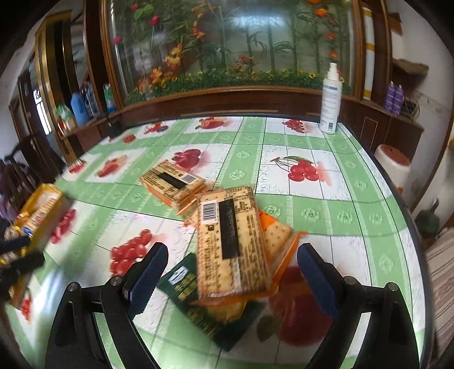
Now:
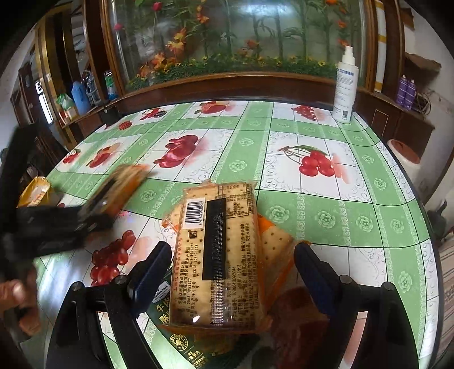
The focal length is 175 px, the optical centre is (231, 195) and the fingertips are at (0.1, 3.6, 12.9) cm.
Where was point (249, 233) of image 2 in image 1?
[253, 222]
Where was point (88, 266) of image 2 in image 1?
[107, 261]
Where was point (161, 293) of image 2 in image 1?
[179, 275]
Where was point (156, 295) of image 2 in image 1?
[173, 279]
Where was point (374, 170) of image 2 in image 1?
[354, 173]
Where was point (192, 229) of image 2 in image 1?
[209, 224]
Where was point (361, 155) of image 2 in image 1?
[343, 161]
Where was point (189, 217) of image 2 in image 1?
[206, 215]
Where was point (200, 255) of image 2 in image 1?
[218, 242]
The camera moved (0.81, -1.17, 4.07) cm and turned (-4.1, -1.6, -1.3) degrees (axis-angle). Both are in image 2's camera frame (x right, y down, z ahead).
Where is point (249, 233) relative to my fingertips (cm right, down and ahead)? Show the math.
Match in image 1: (253, 222)
Lens distortion: small
With the camera's turn undone = (253, 222) rotated by (4.1, 1.6, 1.3) degrees = (257, 210)
Disparity in y = 210 - 233 = -23 px
Pixels from centre = 210 - 195 = 15 px
Depth = (focal length * move down - pixels from centre * move ahead) / disparity = (175 * (-1.17) - 15 * 4.07) / (-23) = (-204.75 - 61.05) / (-23) = -265.8 / (-23) = 11.6 cm
Right of the camera = (x - centre x) * depth / focal length = (249 - 231) * 11.6 / 175 = 1.2 cm
Down from the camera = (y - centre y) * depth / focal length = (233 - 195) * 11.6 / 175 = 2.5 cm
From the fingertips = (right, down, depth) - fingertips = (1.2, 2.5, 11.6) - (0.1, 3.6, 12.9) = (1.1, -1.1, -1.3) cm
Would closing now pinch that exact spot? maybe
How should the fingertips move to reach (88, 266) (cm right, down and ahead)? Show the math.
Match in image 1: (107, 261)
Lens distortion: too large to triangulate
Depth by eye ~ 13.2 cm
Right of the camera ~ -15.7 cm
Down from the camera ~ 7.7 cm
From the fingertips = (right, down, depth) - fingertips = (-15.7, 7.7, 13.2) - (0.1, 3.6, 12.9) = (-15.8, 4.1, 0.3) cm
Would closing now pinch that exact spot? no
